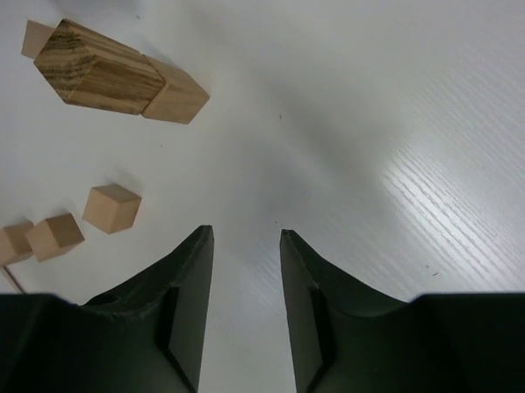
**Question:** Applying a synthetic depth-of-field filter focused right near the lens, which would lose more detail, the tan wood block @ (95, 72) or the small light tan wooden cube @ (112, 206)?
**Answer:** the small light tan wooden cube

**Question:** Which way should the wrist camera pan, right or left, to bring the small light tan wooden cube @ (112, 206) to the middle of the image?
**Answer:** left

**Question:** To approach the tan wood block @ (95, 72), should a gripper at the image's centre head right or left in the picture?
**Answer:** left

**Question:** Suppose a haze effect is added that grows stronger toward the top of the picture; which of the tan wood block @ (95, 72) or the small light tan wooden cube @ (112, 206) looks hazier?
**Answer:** the tan wood block

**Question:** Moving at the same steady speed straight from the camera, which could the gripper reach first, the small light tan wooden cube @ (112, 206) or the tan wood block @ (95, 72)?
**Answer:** the tan wood block

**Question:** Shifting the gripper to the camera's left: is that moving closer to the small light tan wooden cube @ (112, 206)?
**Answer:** yes

